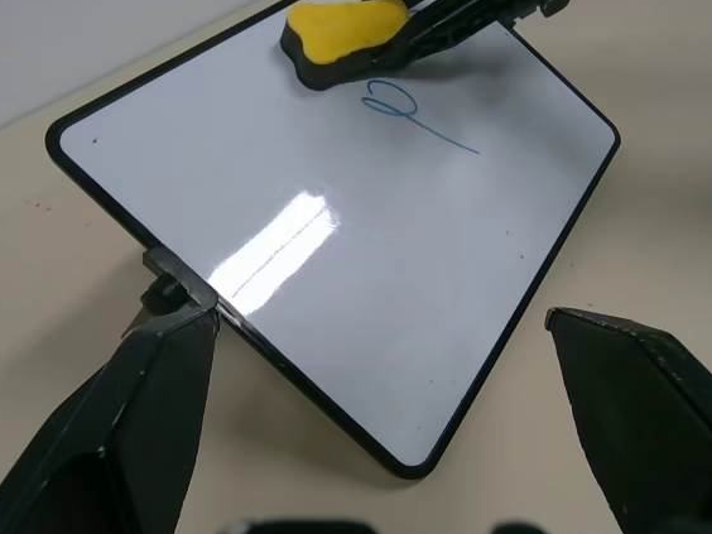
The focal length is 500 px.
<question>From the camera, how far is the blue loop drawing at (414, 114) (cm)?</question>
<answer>approx. 26.9 cm</answer>
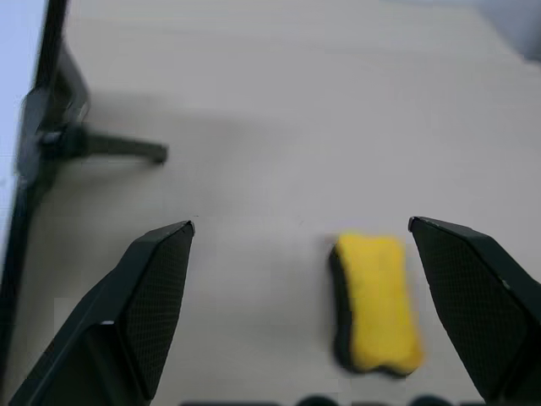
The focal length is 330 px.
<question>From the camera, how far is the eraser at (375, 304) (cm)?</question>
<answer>approx. 16.6 cm</answer>
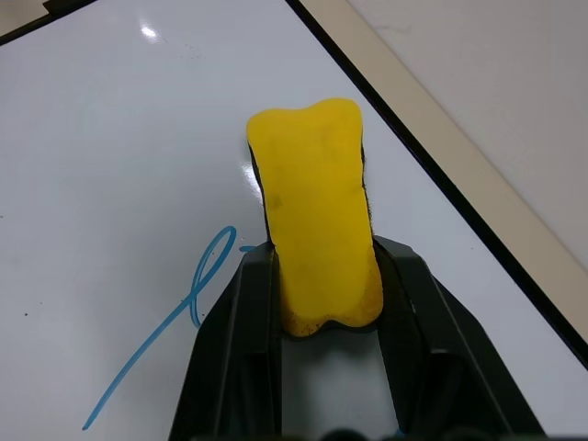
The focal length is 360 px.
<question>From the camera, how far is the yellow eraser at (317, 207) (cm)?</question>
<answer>approx. 9.5 cm</answer>
